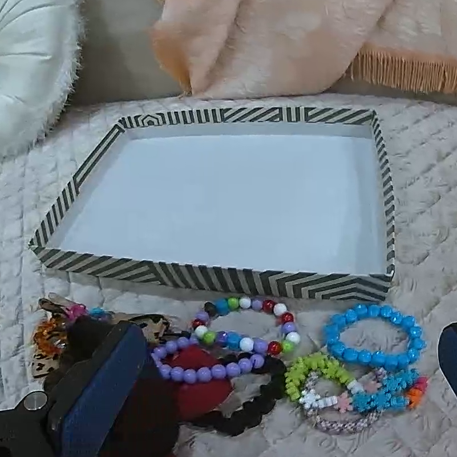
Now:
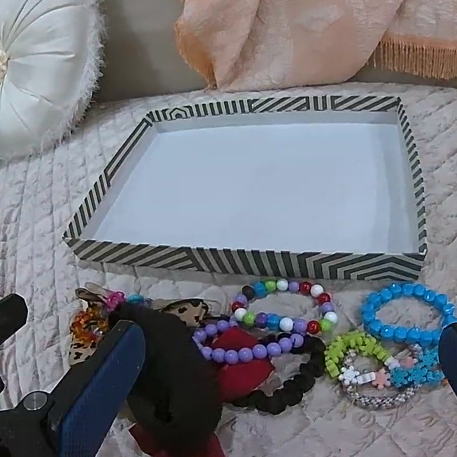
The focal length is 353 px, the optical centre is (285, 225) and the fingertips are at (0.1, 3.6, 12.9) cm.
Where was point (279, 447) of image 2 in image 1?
out of view
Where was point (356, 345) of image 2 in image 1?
[318, 368]
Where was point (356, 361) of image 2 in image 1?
[317, 384]
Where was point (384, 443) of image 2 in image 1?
out of view
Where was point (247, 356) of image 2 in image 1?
[206, 376]
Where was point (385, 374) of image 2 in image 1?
[347, 398]
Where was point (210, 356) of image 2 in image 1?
[169, 374]
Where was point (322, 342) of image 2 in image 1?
[283, 363]
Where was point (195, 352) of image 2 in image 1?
[155, 370]
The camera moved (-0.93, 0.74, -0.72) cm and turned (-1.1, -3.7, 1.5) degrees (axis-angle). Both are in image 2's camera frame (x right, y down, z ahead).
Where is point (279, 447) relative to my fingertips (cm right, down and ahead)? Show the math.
Same point in image 1: out of view, so can't triangulate
Estimated depth ≈ 18.7 cm
Right of the camera ≈ -0.4 cm
Down from the camera ≈ 13.7 cm
Offset = (right, down, depth) - fingertips = (-0.4, 13.7, 18.7) - (0.1, 3.6, 12.9) = (-0.5, 10.1, 5.8) cm
Between the fingers? no
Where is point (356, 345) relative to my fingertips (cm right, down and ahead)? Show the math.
Same point in image 1: (318, 368)
Lens distortion: too large to triangulate
Estimated depth ≈ 21.9 cm
Right of the camera ≈ 4.7 cm
Down from the camera ≈ 7.9 cm
Offset = (right, down, depth) - fingertips = (4.7, 7.9, 21.9) - (0.1, 3.6, 12.9) = (4.6, 4.3, 9.0) cm
Between the fingers? no
